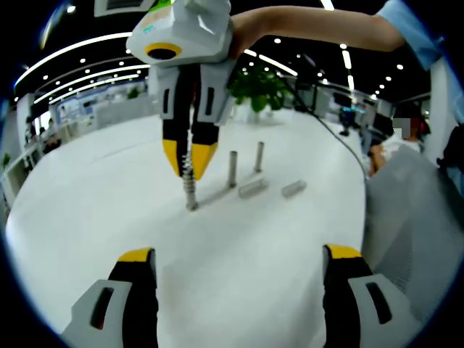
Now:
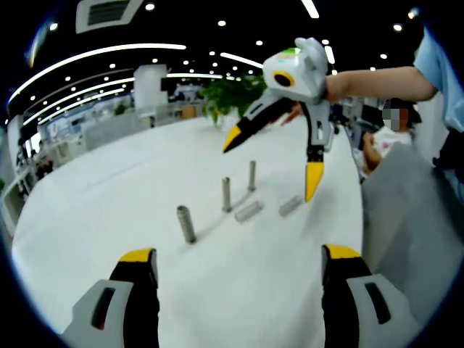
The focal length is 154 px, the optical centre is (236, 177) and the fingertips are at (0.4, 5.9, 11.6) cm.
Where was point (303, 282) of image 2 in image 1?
[304, 268]
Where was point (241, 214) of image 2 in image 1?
[245, 190]
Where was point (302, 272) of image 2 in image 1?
[302, 255]
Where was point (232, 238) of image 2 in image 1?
[234, 212]
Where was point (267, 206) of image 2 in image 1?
[270, 186]
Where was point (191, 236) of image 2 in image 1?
[193, 204]
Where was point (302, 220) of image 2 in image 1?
[305, 206]
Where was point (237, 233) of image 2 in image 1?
[240, 208]
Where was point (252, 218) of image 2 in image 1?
[256, 195]
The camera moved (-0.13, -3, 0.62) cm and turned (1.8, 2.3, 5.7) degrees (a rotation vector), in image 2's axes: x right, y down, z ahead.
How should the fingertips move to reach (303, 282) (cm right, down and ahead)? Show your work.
In image 1: (304, 268)
Lens distortion: too large to triangulate
Estimated depth ≈ 13.2 cm
Right of the camera ≈ 7.5 cm
Down from the camera ≈ 11.8 cm
From the fingertips = (right, down, depth) - fingertips = (7.5, 11.8, 13.2) - (0.4, 5.9, 11.6) = (7.1, 5.9, 1.6) cm
Would closing now pinch that exact spot? no
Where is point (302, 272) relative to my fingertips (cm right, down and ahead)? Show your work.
In image 1: (302, 255)
Lens distortion: too large to triangulate
Estimated depth ≈ 14.4 cm
Right of the camera ≈ 7.7 cm
Down from the camera ≈ 11.1 cm
From the fingertips = (right, down, depth) - fingertips = (7.7, 11.1, 14.4) - (0.4, 5.9, 11.6) = (7.3, 5.2, 2.8) cm
Would closing now pinch that exact spot? no
